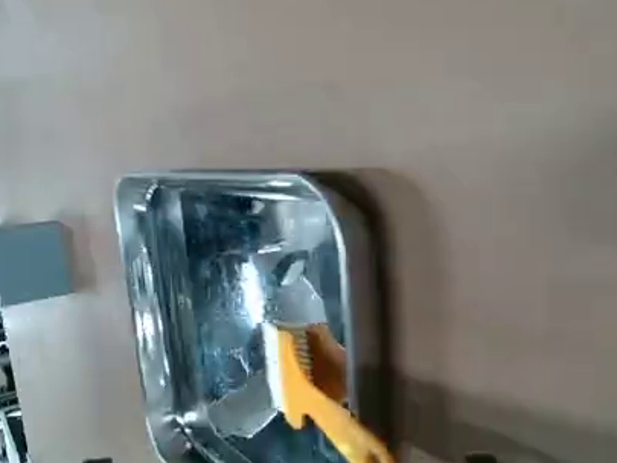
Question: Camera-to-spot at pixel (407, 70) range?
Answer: 18.6 cm

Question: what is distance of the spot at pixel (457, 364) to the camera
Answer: 18.5 cm

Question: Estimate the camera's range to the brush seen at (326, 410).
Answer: 21.6 cm

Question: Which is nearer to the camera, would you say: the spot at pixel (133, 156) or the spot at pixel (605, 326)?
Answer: the spot at pixel (605, 326)

